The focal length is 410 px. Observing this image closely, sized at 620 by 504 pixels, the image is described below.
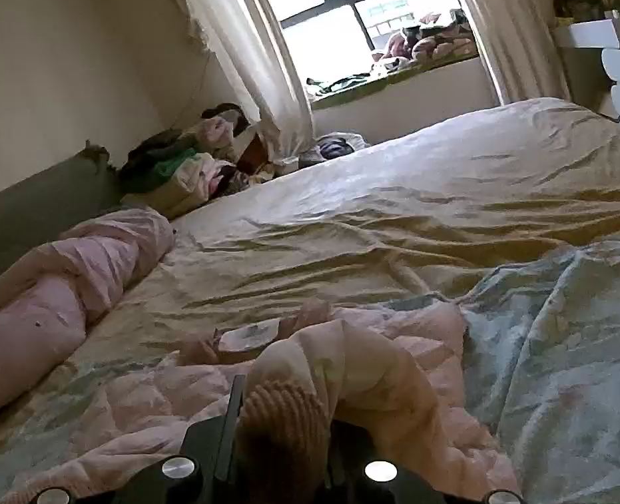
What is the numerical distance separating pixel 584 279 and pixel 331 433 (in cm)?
43.4

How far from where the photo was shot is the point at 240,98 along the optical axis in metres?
2.536

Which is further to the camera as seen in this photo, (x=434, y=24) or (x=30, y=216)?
(x=434, y=24)

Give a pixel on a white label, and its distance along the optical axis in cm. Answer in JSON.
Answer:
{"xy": [248, 337], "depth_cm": 54.5}

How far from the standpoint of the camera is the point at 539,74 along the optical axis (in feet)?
6.877

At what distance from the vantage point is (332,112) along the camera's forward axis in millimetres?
2674

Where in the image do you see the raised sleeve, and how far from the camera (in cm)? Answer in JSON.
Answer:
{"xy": [375, 377], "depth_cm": 10.2}

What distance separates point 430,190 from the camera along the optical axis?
877 millimetres

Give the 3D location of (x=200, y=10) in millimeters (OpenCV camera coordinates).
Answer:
(-699, -1647, 2335)

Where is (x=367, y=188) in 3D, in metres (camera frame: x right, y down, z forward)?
(0.153, -0.169, 1.074)

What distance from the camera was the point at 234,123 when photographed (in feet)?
7.853

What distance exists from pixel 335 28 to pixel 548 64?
5.454 feet

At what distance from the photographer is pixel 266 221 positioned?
48.17 inches

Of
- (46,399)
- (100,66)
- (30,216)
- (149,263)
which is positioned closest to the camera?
(46,399)

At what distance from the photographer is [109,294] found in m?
1.086

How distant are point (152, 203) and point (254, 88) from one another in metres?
1.045

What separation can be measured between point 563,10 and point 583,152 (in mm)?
2031

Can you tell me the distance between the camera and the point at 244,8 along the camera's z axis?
7.492 ft

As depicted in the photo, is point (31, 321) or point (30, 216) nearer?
point (31, 321)
